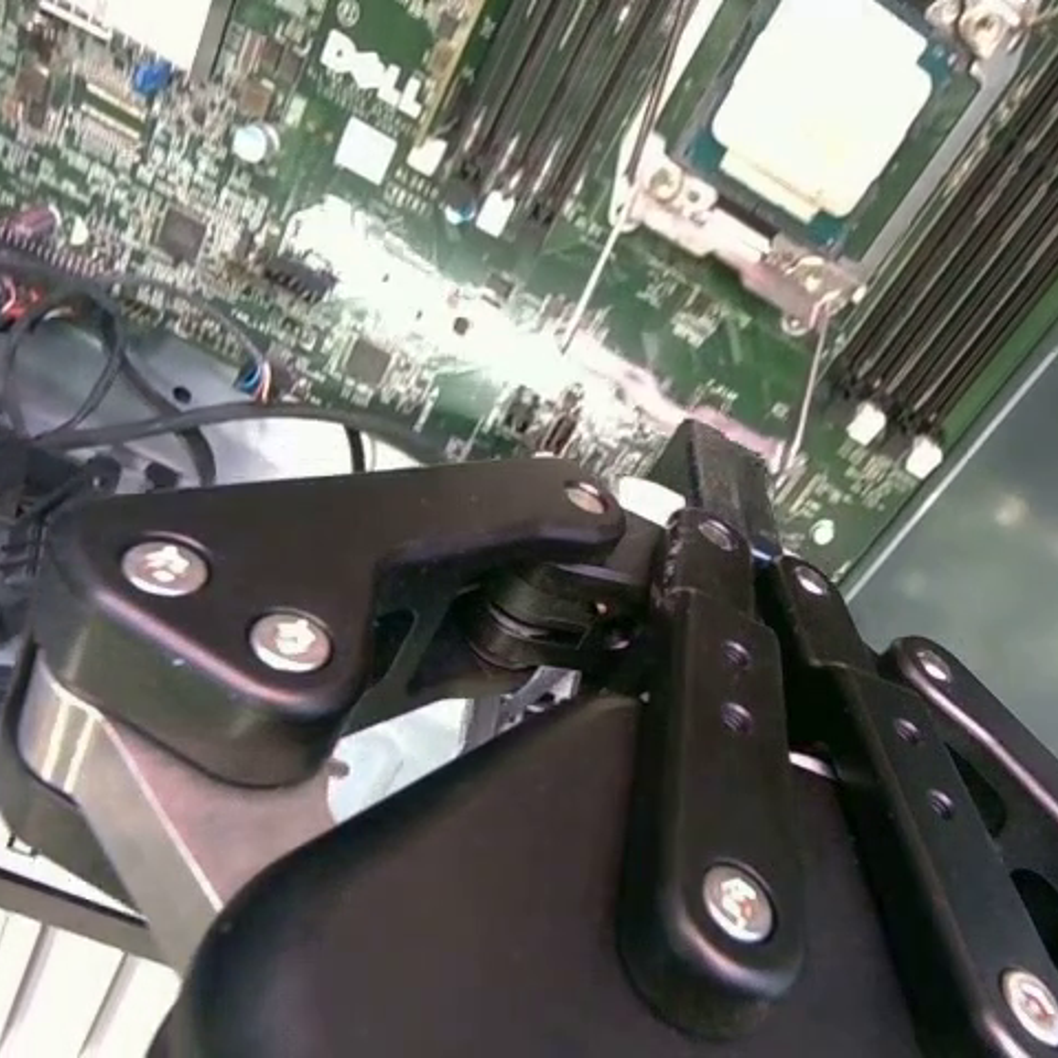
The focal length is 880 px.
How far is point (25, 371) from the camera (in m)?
0.266
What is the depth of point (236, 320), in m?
0.251
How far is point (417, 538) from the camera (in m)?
0.091
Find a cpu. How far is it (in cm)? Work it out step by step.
Location: (838, 100)
Endpoints: (749, 56), (897, 147)
Size in pixels = √((897 − 749)² + (147 − 56)²) = 174 px
Actual size ≈ 4.4 cm
Distance from the camera = focal length × actual size / size in pixels = 880 × 4.4 / 174 = 22.3 cm
